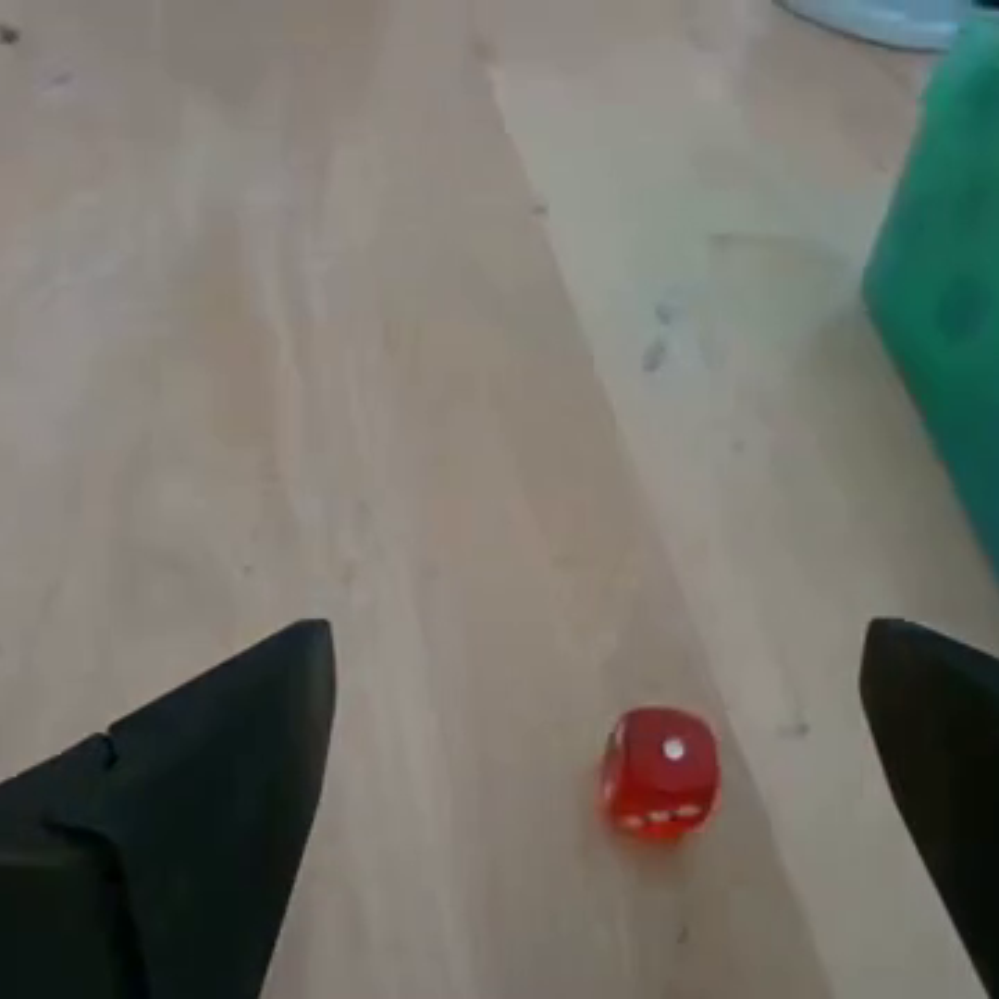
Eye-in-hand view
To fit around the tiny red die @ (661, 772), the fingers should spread 1.7cm.
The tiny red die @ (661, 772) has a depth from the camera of 12.7cm.
